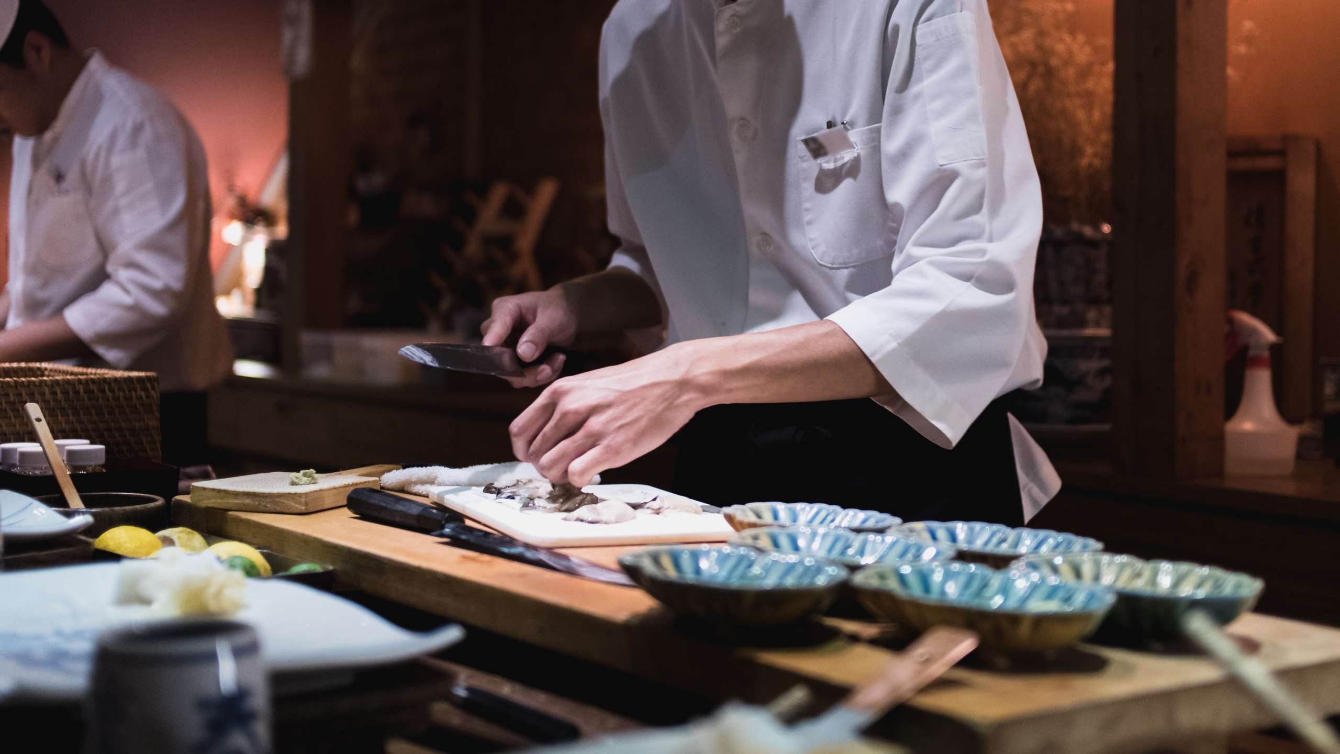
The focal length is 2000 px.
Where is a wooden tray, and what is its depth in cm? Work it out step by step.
Location: (285, 497)
Endpoints: (190, 499), (397, 467)
Apparent span = √((397 - 190)² + (499 - 467)²) = 209 px
Physical span ≈ 19.9 cm
Distance = focal length × physical span / apparent span = 2000 × 19.9 / 209 = 190.4 cm
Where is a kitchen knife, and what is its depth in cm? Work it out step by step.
Location: (470, 535)
Endpoints: (347, 498), (632, 584)
Apparent span = √((632 - 347)² + (584 - 498)²) = 298 px
Physical span ≈ 25.9 cm
Distance = focal length × physical span / apparent span = 2000 × 25.9 / 298 = 173.8 cm
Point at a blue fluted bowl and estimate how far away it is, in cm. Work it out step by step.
Location: (985, 604)
Endpoints: (851, 585), (1101, 617)
Apparent span = √((1101 - 851)² + (617 - 585)²) = 252 px
Physical span ≈ 17.3 cm
Distance = focal length × physical span / apparent span = 2000 × 17.3 / 252 = 137.3 cm
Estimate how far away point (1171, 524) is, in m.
2.732
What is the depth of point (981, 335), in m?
1.841
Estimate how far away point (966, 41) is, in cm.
188.5
